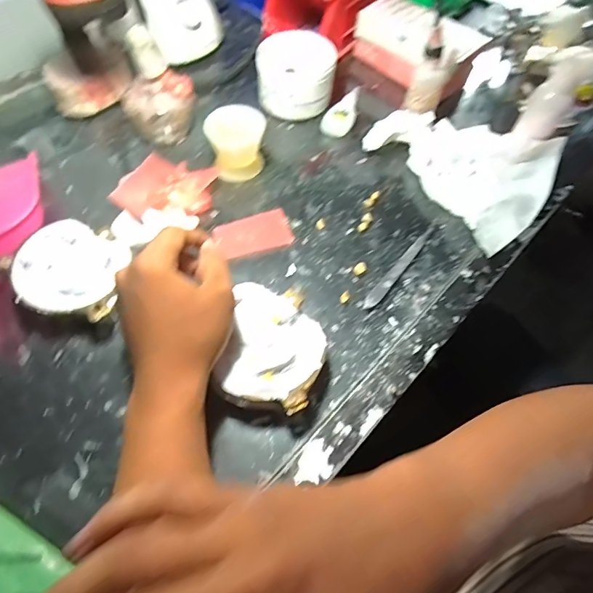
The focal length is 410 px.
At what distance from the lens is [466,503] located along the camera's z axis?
19.9 cm

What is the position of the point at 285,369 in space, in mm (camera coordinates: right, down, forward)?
(-9, 59, 334)

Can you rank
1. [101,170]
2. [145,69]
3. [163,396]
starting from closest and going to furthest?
[163,396], [145,69], [101,170]

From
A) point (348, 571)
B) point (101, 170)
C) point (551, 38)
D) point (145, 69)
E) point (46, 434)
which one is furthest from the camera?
point (551, 38)

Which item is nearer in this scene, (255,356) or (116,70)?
(255,356)

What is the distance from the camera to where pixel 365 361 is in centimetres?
36.9

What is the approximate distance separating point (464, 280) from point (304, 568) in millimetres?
340

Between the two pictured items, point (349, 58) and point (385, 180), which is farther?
point (349, 58)

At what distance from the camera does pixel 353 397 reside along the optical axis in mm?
353

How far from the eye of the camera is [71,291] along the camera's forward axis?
13.98 inches

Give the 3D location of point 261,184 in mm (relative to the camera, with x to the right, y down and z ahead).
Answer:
(-40, -126, 466)

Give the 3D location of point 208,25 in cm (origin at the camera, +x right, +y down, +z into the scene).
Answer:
(-11.9, -36.3, 55.1)

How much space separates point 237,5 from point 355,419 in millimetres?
640

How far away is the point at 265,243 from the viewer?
424mm

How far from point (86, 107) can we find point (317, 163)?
287mm

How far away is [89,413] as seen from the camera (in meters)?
0.335

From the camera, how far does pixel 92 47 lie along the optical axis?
1.575ft

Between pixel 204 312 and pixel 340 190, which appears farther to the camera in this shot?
pixel 340 190

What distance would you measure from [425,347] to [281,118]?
0.335 m

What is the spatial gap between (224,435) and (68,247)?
0.740ft

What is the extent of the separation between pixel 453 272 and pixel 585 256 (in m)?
1.164

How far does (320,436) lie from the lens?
334 mm

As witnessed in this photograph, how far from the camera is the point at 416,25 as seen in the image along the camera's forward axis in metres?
0.498
